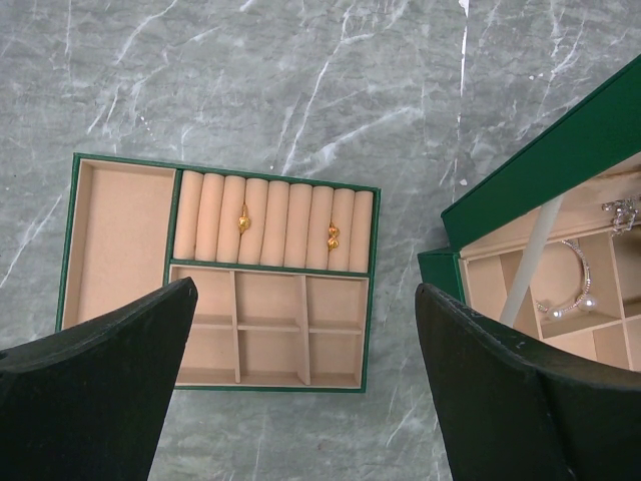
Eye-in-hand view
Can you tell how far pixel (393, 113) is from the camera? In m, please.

0.33 m.

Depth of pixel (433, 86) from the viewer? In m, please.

0.33 m.

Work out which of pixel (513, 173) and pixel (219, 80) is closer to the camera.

Pixel (513, 173).

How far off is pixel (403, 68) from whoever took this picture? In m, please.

0.33 m.

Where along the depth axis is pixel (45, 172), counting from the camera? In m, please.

0.28 m.

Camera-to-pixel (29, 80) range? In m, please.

0.28 m.

